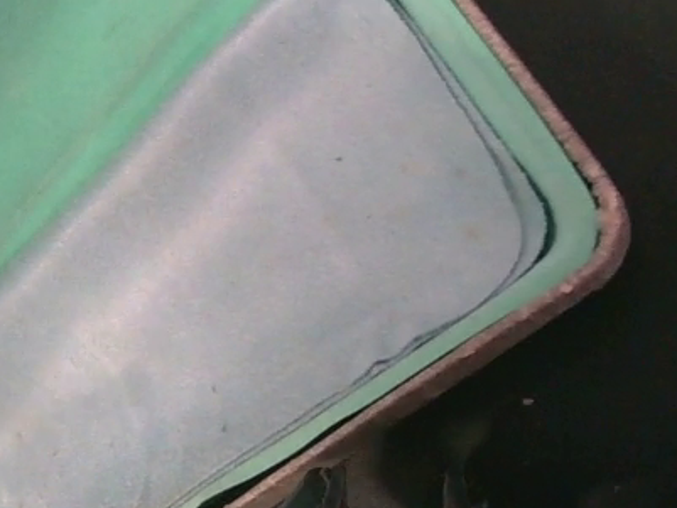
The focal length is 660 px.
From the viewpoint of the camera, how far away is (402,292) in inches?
3.75

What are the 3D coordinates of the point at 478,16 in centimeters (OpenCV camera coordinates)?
(1.7, -2.9, 8.0)

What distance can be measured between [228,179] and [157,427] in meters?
0.049

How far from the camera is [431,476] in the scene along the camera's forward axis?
0.325 ft

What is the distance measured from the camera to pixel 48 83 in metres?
0.109

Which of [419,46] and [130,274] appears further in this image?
[130,274]

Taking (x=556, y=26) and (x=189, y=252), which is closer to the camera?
(x=556, y=26)

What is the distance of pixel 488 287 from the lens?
0.276 feet

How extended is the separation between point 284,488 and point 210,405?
0.077 ft

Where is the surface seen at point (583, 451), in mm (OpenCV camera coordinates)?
(33, 27, 87)

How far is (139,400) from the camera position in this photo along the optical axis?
129 mm

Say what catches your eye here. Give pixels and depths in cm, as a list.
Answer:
- case (588, 252): 7.3 cm

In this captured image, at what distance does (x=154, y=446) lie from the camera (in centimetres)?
12.6

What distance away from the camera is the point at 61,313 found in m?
0.129

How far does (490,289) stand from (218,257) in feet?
0.172

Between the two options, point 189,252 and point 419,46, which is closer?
point 419,46

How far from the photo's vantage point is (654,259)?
0.084m

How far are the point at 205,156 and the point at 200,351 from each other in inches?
1.39
